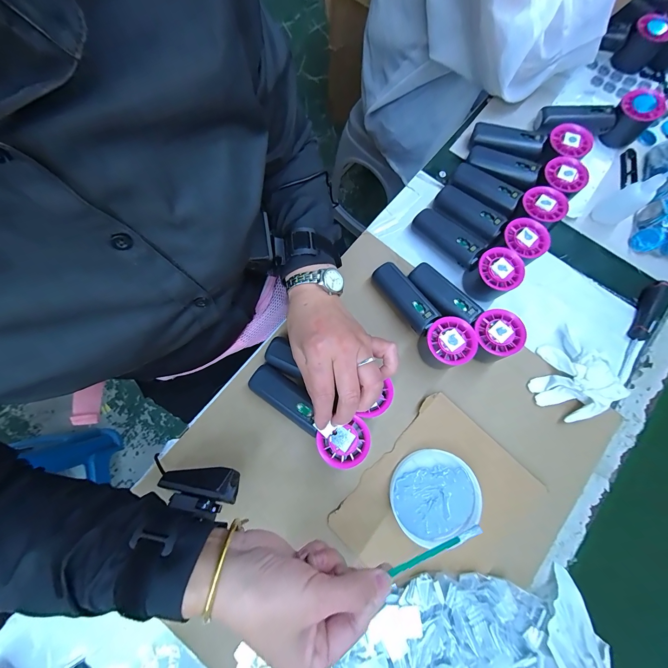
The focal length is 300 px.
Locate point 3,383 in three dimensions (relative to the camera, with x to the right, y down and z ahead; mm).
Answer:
(-192, 29, 172)

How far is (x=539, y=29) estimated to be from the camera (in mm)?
393

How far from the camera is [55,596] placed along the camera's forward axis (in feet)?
0.659

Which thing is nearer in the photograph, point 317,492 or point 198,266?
point 198,266

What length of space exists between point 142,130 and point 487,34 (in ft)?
1.713

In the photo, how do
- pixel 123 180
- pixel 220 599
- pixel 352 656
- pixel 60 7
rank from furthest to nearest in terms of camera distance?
pixel 352 656
pixel 220 599
pixel 123 180
pixel 60 7

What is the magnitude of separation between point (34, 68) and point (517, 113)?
668 mm

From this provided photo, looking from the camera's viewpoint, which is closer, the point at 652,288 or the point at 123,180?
the point at 123,180

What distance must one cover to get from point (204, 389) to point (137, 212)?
1.326 ft

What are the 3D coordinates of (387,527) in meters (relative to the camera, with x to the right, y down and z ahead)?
(0.062, 0.225, 0.344)

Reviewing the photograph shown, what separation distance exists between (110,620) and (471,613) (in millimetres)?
389

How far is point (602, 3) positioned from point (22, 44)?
62.6 centimetres

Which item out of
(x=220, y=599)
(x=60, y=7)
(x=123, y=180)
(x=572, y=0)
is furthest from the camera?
(x=572, y=0)

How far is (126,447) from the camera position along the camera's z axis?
3.353 feet

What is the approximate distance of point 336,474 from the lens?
35.8 cm

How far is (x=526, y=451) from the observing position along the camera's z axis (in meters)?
0.361

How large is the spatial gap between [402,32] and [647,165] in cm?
47.6

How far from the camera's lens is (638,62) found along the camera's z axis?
51.1 cm

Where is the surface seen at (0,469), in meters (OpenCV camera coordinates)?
(-0.270, 0.109, 0.239)

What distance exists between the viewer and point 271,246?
0.335 m

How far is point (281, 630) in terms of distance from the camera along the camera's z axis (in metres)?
0.199

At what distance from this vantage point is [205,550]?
22.1 cm

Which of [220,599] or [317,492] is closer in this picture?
[220,599]
